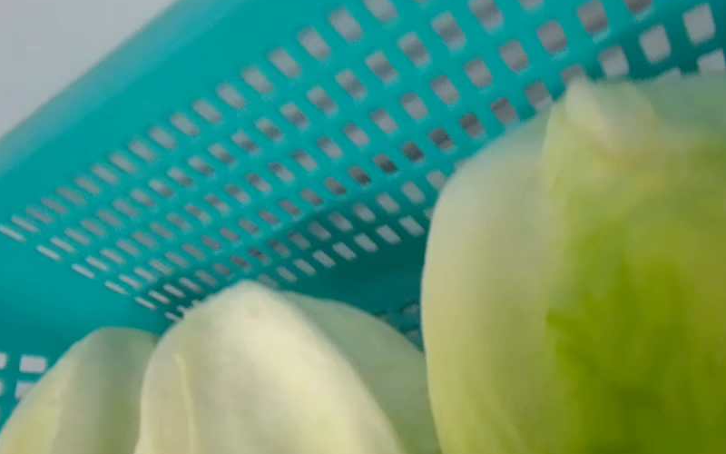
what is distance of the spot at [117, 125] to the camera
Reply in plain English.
From where the picture was taken, the spot at [117, 125] is about 201 mm away.
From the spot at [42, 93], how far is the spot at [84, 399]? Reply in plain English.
A string stretched from the spot at [42, 93] to the spot at [84, 399] would measure 101 mm.
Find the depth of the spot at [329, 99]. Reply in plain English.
The z-distance from the camera to the spot at [329, 99] is 190 mm.
